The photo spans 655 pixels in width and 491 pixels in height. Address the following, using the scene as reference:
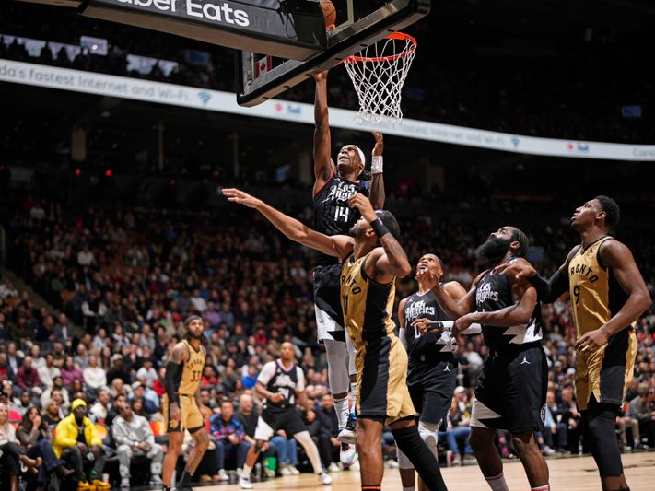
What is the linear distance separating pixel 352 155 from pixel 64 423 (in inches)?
273

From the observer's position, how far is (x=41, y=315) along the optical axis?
54.9 feet

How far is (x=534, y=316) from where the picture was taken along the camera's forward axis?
5839 mm

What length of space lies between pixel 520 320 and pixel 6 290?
1469cm

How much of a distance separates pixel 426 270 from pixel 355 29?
5.79ft

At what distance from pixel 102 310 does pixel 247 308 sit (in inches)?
143

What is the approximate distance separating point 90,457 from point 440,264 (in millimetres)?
7109

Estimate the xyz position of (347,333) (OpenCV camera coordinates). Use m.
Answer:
(0.15, 0.64, 5.89)

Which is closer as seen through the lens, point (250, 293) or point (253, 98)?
point (253, 98)

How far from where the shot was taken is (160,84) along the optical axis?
2230 centimetres

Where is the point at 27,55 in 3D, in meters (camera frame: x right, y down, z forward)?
(-7.66, -4.84, 20.88)

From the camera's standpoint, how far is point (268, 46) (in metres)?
5.14

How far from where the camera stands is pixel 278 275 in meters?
22.4

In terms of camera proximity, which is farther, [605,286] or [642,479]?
[642,479]

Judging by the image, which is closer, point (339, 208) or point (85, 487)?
point (339, 208)

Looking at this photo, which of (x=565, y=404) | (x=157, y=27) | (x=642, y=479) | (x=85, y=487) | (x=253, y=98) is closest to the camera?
(x=157, y=27)

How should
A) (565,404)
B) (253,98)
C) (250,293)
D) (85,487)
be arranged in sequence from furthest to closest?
1. (250,293)
2. (565,404)
3. (85,487)
4. (253,98)

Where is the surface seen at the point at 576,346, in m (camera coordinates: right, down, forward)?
(1.57, 0.64, 5.12)

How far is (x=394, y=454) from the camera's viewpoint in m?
14.6

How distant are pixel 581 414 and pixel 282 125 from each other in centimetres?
2233

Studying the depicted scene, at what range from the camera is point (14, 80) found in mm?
20284

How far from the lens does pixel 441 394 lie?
6815mm

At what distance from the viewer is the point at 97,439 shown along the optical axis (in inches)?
459
